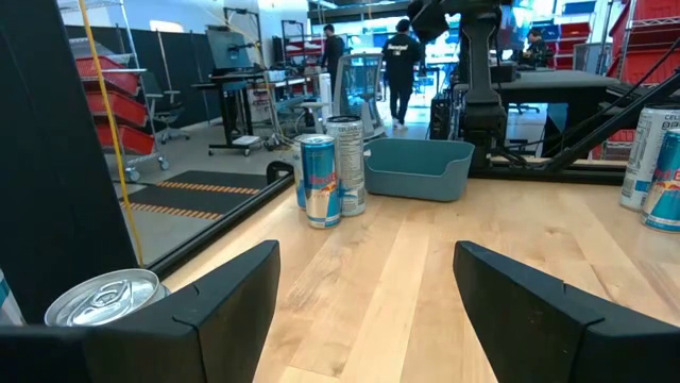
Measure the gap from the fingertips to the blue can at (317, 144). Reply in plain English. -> About 43.0 centimeters.
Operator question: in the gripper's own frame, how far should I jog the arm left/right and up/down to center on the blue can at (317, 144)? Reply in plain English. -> Move 5.1 centimeters left and 5.1 centimeters down.
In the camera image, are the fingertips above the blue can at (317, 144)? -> No.
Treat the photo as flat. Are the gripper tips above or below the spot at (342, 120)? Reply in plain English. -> In the photo, the gripper tips are below the spot at (342, 120).
